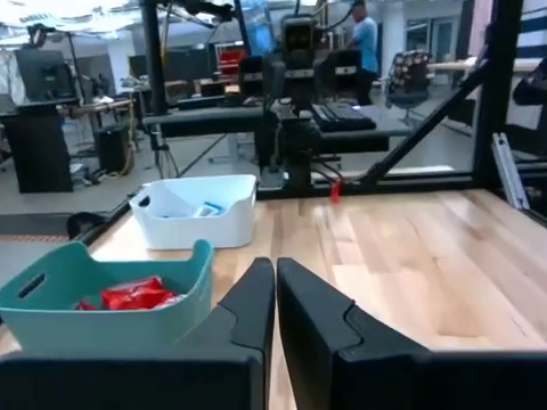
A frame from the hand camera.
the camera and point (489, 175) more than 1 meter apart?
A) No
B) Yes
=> A) No
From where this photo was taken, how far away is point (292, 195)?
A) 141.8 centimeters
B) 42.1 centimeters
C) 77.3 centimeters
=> C) 77.3 centimeters
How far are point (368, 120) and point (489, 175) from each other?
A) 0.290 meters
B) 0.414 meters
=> B) 0.414 meters
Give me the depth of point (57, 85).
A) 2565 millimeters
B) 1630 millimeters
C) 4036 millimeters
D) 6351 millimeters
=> C) 4036 millimeters
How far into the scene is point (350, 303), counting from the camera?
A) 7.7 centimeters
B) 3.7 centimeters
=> A) 7.7 centimeters
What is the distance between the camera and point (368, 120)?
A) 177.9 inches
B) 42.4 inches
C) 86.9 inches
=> B) 42.4 inches
